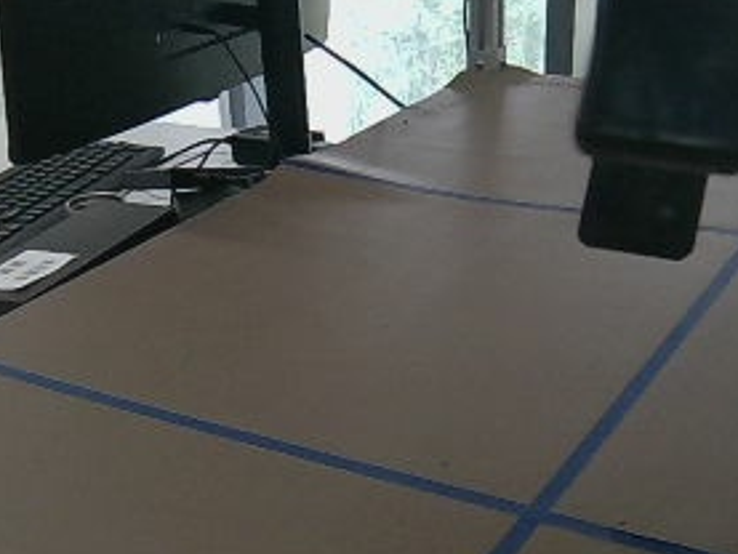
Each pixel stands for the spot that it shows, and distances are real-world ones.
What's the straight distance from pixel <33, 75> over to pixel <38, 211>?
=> 0.276 metres.
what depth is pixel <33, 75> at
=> 0.977 metres.
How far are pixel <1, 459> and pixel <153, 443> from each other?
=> 0.079 metres.
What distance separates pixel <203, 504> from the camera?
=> 0.584 metres.
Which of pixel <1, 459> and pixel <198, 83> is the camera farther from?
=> Pixel <198, 83>.
